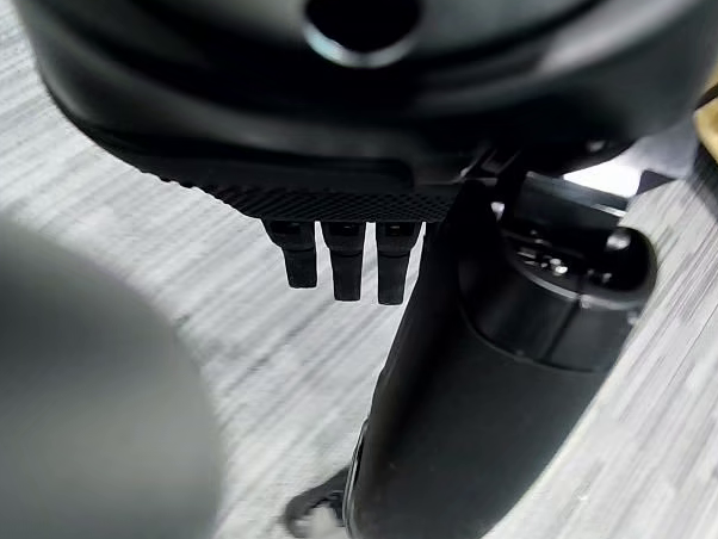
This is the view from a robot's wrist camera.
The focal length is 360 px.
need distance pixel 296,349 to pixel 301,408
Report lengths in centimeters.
About 8.5 cm.

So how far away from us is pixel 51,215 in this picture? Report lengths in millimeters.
Somewhere near 506 mm.

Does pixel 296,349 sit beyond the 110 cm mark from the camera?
No.

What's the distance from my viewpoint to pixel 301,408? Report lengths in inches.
About 20.8 in.

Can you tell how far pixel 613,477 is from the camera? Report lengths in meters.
Somewhere near 0.639 m.

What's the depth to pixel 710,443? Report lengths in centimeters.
That's 71.8 cm.

